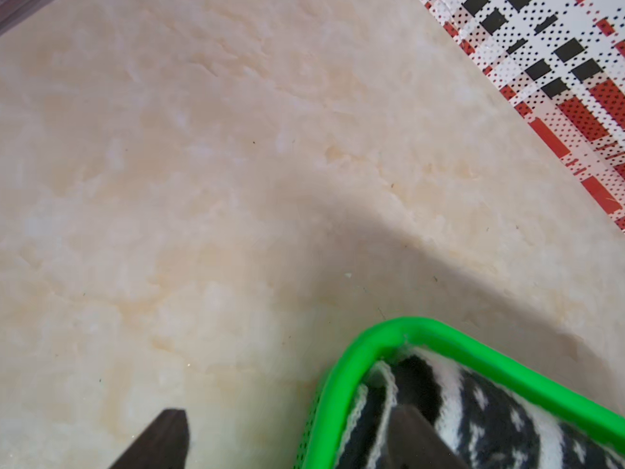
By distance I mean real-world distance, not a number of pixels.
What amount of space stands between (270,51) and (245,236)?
0.174 meters

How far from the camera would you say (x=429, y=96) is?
0.388 m

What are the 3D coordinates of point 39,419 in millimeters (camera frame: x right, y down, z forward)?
(-176, 112, 189)

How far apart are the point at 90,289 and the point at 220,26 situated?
0.242m

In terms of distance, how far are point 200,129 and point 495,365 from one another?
0.280 meters

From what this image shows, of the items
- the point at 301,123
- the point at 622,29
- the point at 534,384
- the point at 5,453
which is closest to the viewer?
the point at 5,453

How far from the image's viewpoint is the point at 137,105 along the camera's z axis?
0.253 m

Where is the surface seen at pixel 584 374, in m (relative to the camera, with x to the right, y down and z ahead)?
(0.314, 0.153, 0.399)

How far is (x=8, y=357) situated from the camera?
189 mm

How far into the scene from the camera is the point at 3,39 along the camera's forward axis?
0.731 feet

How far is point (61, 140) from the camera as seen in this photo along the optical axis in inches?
8.88

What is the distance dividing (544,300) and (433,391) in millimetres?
287

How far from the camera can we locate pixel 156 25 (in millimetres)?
272

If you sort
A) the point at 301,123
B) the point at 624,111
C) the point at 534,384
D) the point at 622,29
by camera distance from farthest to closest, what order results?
the point at 624,111, the point at 622,29, the point at 301,123, the point at 534,384

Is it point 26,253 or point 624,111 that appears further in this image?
point 624,111

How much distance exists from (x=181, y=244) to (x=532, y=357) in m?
0.384

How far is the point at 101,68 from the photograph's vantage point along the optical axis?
0.247 m

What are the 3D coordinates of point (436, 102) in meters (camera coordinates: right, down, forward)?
(0.142, -0.143, 0.391)

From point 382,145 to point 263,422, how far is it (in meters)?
0.268

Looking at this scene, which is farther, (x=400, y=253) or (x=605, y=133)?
(x=605, y=133)

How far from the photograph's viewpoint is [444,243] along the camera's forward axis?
0.352 metres

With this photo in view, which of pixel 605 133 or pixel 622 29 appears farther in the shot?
pixel 605 133

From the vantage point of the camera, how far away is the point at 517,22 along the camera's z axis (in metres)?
0.396
